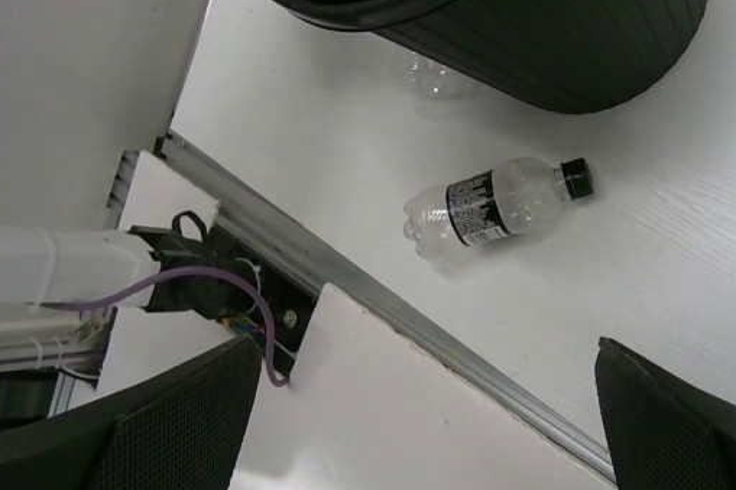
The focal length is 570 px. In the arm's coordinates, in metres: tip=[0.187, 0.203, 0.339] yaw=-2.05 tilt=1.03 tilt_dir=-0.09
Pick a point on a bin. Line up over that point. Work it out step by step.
Bin: at (567, 19)
Going straight down, the gripper lands at: (671, 317)
Gap right in the image ≈ -0.016 m
Gap up in the image ≈ 0.155 m
Image right, in the arm's axes = (cos(yaw), sin(yaw)) = (cos(-2.05), sin(-2.05)) = (-0.461, -0.887)
Image up, in the arm's axes = (-sin(yaw), cos(yaw)) = (0.887, -0.461)
Move = gap right × image right + gap up × image up = -0.016 × (-0.461, -0.887) + 0.155 × (0.887, -0.461) = (0.145, -0.057) m
New position = tip + move = (0.187, 0.203) + (0.145, -0.057) = (0.332, 0.146) m
Distance to move = √(0.145² + (-0.057)²) = 0.156 m
Lined up already (within 0.02 m)? 0.156 ≥ 0.02, so no
